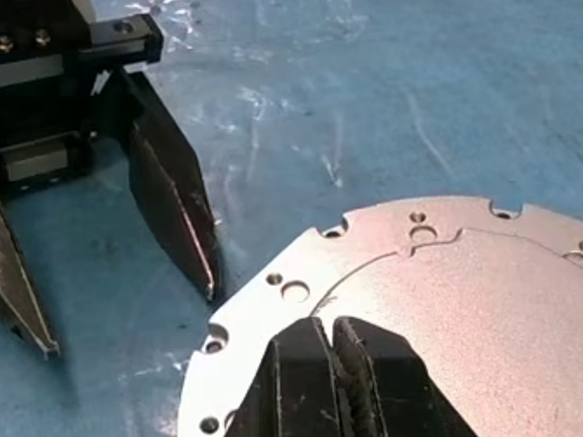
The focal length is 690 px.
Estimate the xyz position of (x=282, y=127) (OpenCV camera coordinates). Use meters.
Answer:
(-0.003, -0.029, 0.230)

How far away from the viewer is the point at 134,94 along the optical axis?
19.8cm

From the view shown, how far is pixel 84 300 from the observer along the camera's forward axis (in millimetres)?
176

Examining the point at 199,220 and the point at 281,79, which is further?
the point at 281,79

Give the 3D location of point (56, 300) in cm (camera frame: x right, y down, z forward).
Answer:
(-6.2, 2.2, 17.7)

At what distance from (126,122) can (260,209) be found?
0.156 feet

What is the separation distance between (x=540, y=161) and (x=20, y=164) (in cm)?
15.7

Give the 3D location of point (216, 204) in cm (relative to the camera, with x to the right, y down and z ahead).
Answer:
(-2.3, -0.4, 20.5)

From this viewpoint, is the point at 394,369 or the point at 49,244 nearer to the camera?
the point at 394,369

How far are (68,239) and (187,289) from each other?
42 mm

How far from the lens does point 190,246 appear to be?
177 mm

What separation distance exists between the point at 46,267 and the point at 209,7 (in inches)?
6.15

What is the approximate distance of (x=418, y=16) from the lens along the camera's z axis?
0.932 ft

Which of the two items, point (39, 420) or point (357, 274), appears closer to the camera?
point (357, 274)

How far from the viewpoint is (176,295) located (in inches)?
6.97

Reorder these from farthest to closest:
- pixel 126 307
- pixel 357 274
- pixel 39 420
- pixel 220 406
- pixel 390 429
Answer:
pixel 126 307, pixel 39 420, pixel 357 274, pixel 220 406, pixel 390 429

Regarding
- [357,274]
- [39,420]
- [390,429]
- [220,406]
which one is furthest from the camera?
[39,420]

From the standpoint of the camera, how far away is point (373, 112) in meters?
0.23

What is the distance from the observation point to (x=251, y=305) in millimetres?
124

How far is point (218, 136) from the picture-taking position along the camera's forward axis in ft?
0.75

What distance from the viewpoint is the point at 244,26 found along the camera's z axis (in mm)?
286

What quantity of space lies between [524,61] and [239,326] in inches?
7.00

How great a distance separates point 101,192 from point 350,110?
8.7 cm
